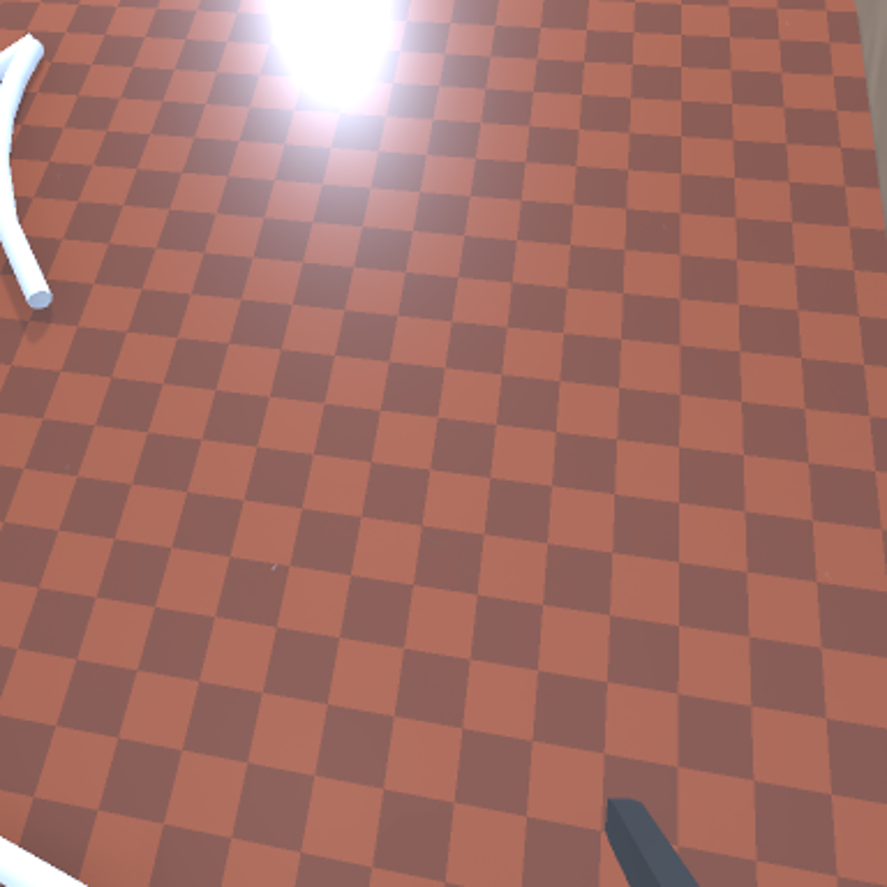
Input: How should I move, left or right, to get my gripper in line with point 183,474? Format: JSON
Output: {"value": "left"}
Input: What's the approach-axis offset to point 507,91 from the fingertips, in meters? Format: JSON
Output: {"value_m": 0.166}
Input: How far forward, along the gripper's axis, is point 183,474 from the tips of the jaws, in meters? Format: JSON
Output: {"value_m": 0.098}
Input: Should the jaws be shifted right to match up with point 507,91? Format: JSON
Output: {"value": true}
